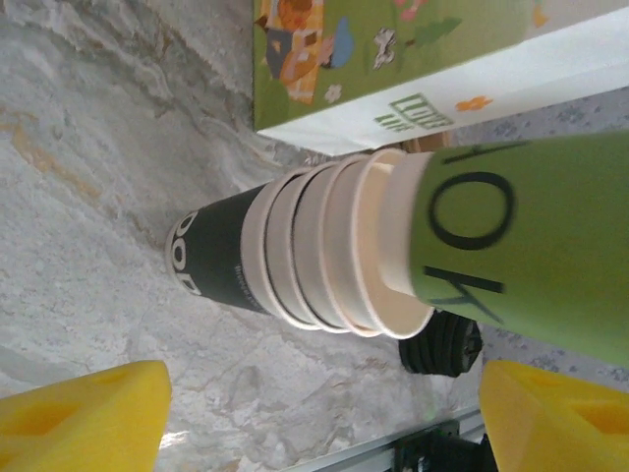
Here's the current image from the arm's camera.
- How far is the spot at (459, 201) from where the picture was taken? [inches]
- 5.2 inches, roughly.
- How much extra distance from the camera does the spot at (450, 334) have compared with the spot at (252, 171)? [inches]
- 5.8 inches more distance.
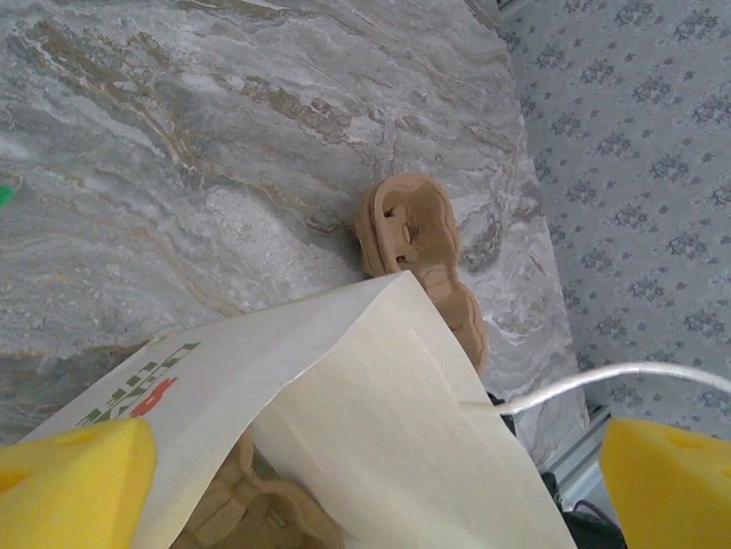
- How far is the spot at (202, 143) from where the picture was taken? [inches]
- 14.8 inches, roughly.
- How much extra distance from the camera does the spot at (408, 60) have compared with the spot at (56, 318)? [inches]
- 10.4 inches more distance.
